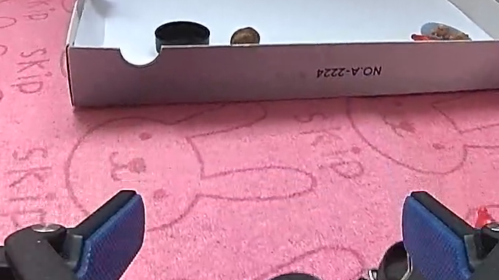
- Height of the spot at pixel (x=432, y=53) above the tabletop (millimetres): 28
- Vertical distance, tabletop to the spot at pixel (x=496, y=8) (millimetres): 22
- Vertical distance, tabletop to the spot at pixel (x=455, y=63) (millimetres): 21
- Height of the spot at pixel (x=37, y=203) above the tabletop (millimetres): 0
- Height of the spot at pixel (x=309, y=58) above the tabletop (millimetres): 28
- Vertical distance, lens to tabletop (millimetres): 158
